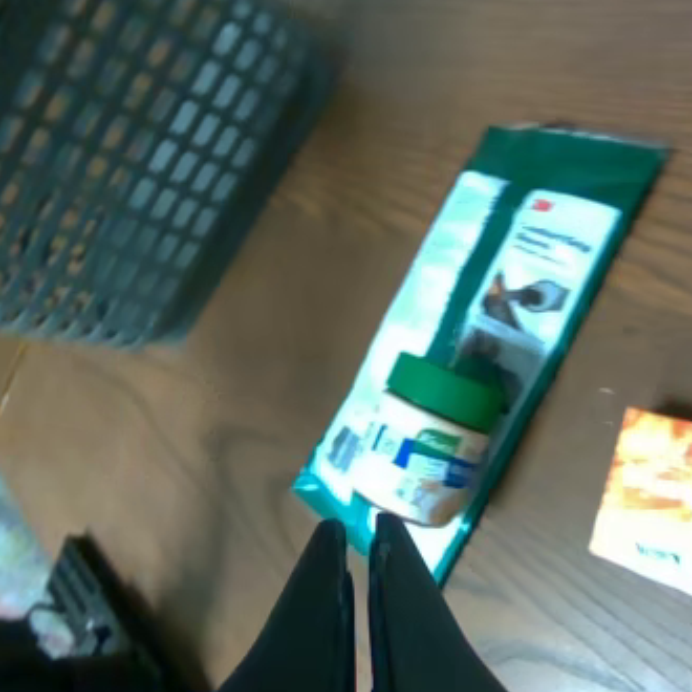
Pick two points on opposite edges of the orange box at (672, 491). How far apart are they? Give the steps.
Actual size ≈ 7.6 cm
Opposite edges: (650, 580), (690, 419)
Size in pixels = √((690 − 650)² + (580 − 419)²) = 166 px
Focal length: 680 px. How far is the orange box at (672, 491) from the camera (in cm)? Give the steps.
Depth = focal length × actual size ÷ size in pixels = 680 × 7.6 ÷ 166 = 31.1 cm
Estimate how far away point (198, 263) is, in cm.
63.6
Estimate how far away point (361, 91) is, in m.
0.602
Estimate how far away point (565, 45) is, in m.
0.460
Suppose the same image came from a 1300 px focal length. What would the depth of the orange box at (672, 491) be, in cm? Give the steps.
Depth = focal length × actual size ÷ size in pixels = 1300 × 7.6 ÷ 166 = 59.5 cm
